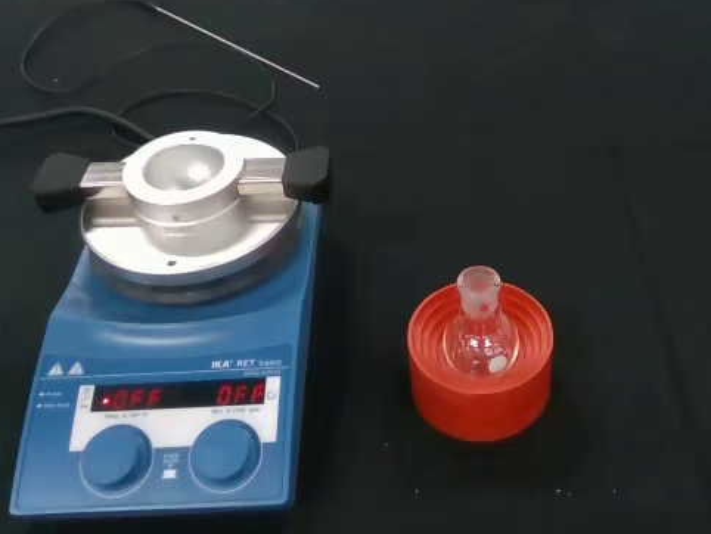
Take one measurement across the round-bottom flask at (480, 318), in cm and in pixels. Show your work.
Real span ≈ 7.1 cm
Opposite edges: (480, 266), (480, 376)
Apparent span = 376 - 266 = 110 px
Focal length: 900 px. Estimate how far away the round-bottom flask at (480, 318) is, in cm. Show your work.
Depth = focal length * real span / apparent span = 900 * 7.1 / 110 = 58.1 cm
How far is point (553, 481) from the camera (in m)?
0.550
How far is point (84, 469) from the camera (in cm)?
50.5
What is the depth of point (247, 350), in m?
0.557
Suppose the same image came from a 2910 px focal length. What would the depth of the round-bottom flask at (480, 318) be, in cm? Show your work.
Depth = focal length * real span / apparent span = 2910 * 7.1 / 110 = 187.8 cm
